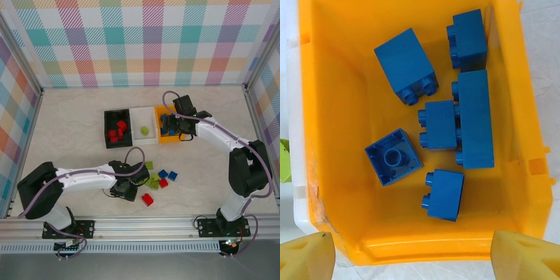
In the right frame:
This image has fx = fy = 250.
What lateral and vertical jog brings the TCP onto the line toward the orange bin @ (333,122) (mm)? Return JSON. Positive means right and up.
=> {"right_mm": -48, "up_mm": 18}
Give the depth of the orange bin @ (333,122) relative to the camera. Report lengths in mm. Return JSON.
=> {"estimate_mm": 158}
